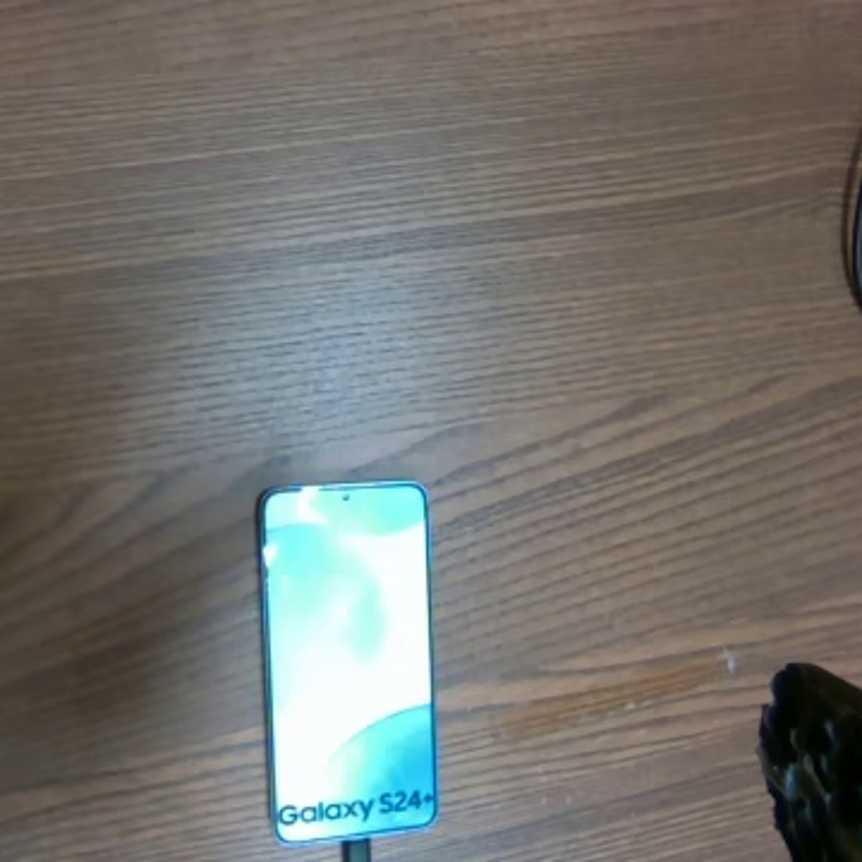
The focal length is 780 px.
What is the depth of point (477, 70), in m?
0.363
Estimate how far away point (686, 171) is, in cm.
38.4
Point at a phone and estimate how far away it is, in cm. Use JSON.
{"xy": [343, 535], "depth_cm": 34.2}
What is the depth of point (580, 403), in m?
0.373
